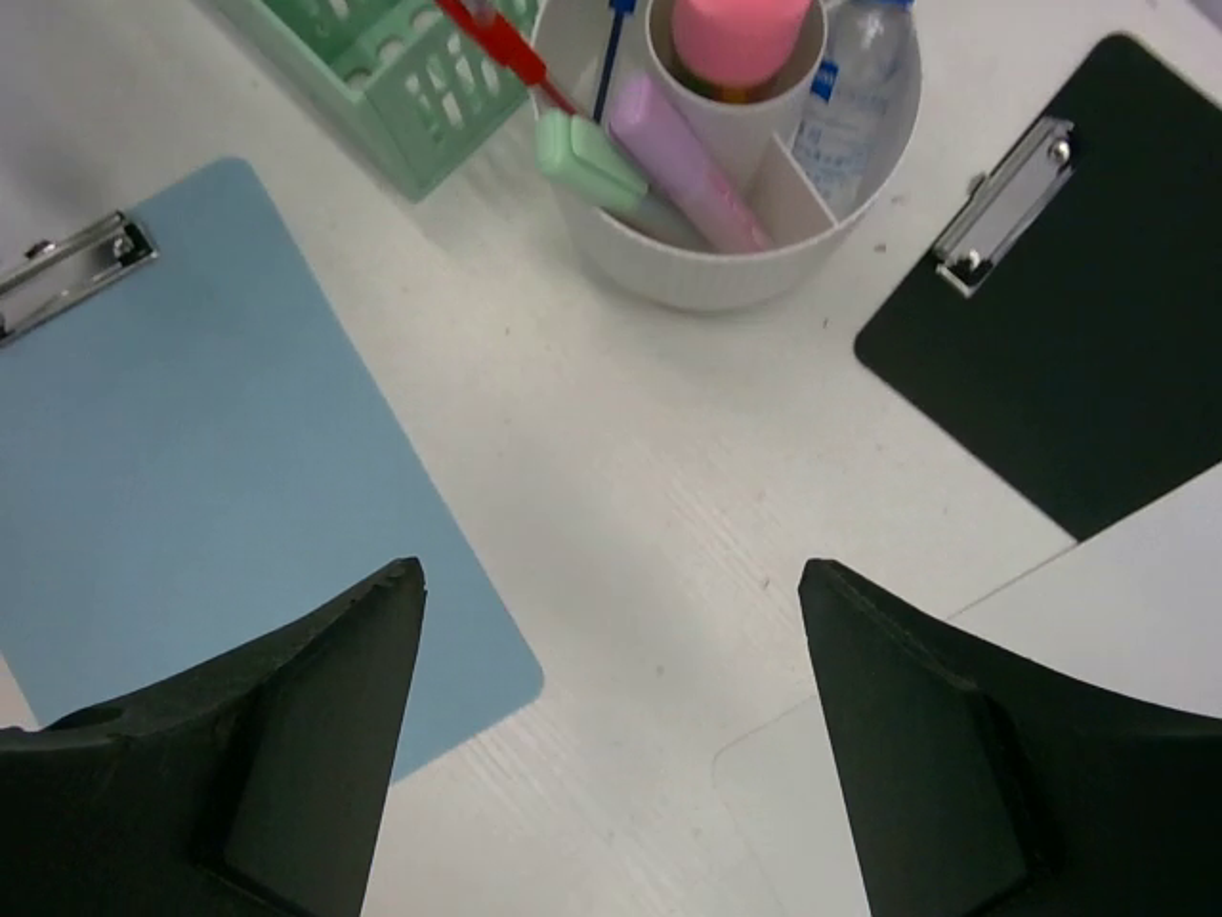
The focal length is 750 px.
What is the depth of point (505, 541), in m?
0.358
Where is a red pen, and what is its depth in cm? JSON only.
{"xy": [489, 29], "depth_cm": 24.4}
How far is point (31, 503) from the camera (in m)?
0.359
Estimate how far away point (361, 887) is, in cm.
11.5
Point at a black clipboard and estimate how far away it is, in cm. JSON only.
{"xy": [1054, 329], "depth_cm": 36.4}
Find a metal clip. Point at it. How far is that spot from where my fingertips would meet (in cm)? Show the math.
Where the fingertips would meet: at (610, 582), depth ≈ 14.9 cm
Metal clip: at (1007, 201), depth ≈ 36.7 cm
Ahead = object depth - fingertip depth = 36.7 - 14.9 = 21.8 cm
Right of the fingertips ≈ 19.3 cm
Down from the fingertips ≈ -15.2 cm
Distance = √(ahead² + right² + down²) = √(21.8² + 19.3² + (-15.2)²) = 32.8 cm
